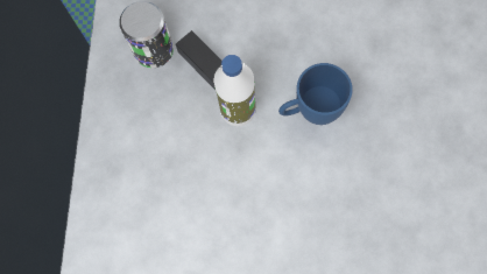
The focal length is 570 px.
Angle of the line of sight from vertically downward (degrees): 19
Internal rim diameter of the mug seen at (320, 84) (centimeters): 8.4
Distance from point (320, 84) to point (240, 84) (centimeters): 20.5
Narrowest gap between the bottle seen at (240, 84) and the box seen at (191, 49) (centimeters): 2.1
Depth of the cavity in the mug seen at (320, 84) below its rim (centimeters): 7.1
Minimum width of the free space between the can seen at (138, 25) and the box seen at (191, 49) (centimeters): 0.7
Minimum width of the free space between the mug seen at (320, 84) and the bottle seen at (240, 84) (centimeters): 4.2
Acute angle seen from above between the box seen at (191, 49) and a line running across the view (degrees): 47
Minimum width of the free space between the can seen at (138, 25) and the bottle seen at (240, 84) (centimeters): 12.6
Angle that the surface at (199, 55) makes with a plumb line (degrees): 90
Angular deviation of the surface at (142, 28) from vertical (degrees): 90
